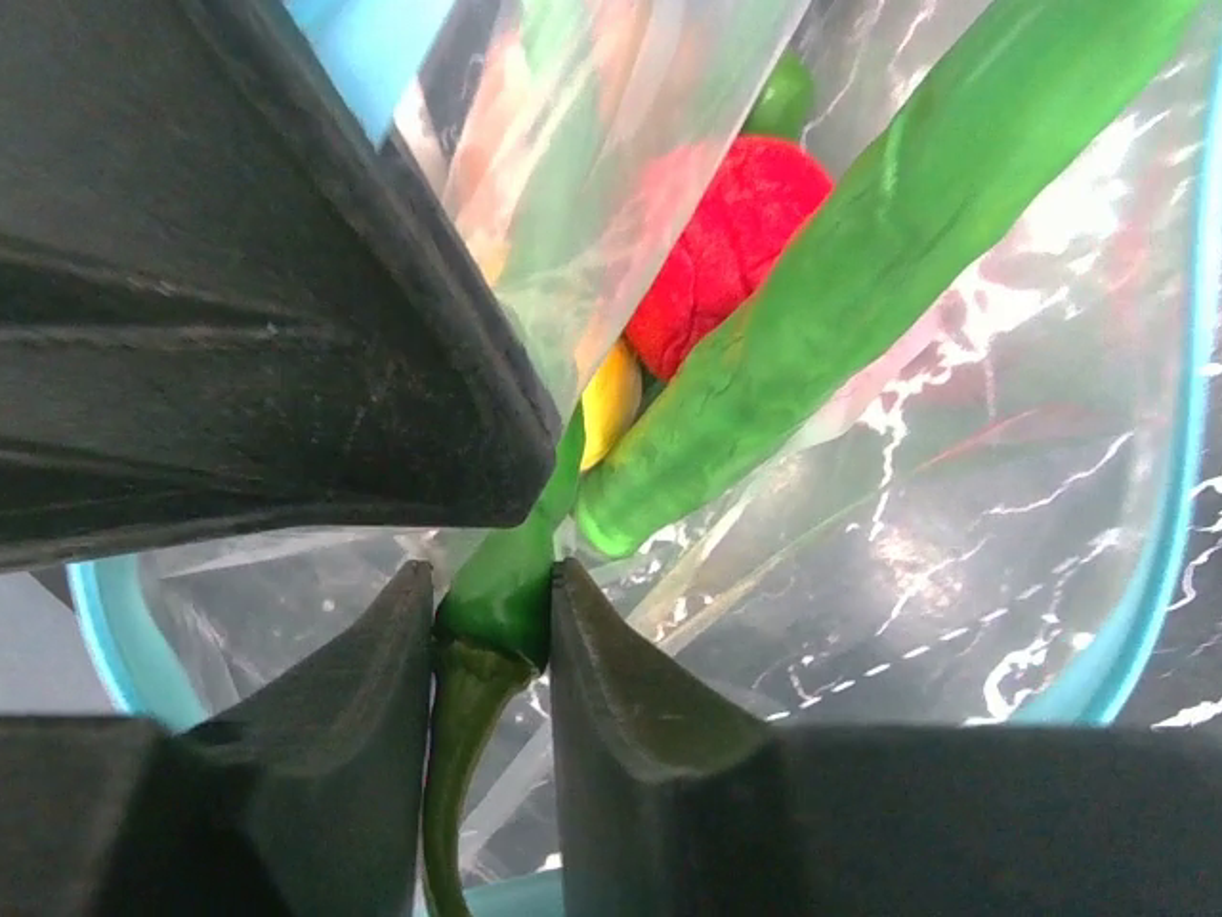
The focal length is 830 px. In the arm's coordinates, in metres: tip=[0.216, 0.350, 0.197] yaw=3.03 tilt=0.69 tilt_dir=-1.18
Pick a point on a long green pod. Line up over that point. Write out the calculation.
Long green pod: pixel (491, 625)
Spot straight below the gripper: (491, 572)
Error right in the image ≈ 0.007 m
Error up in the image ≈ -0.001 m
Image right, in the arm's axes = (cos(yaw), sin(yaw)) = (cos(3.03), sin(3.03)) = (-0.994, 0.111)
Image up, in the arm's axes = (-sin(yaw), cos(yaw)) = (-0.111, -0.994)
Move = error right × image right + error up × image up = 0.007 × (-0.994, 0.111) + (-0.001) × (-0.111, -0.994) = (-0.007, 0.002) m
Goal = tip + move = (0.216, 0.350) + (-0.007, 0.002) = (0.209, 0.352) m
Length of the move = √((-0.007)² + 0.002²) = 0.007 m
Already lined up (within 0.02 m)? 0.007 < 0.02, so yes
